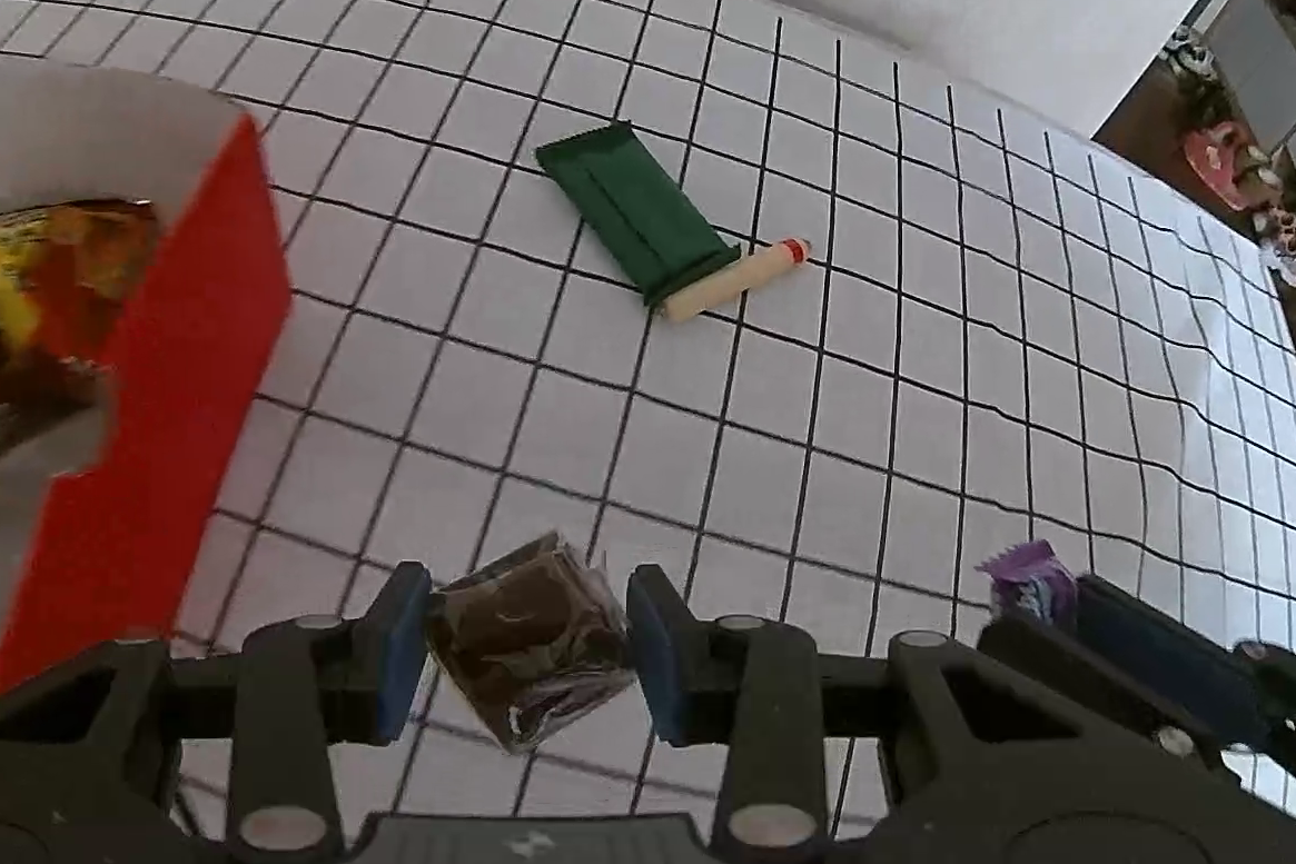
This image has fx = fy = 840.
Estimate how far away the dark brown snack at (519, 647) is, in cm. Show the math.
Physical size ≈ 3.2 cm
Edge pixels: (459, 686), (609, 591)
Size in the image = √((609 - 459)² + (686 - 591)²) = 178 px
Distance from the camera = focal length × physical size / size in the image = 840 × 3.2 / 178 = 15.1 cm
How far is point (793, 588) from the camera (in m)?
0.292
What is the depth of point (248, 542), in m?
0.276
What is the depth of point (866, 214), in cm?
38.2
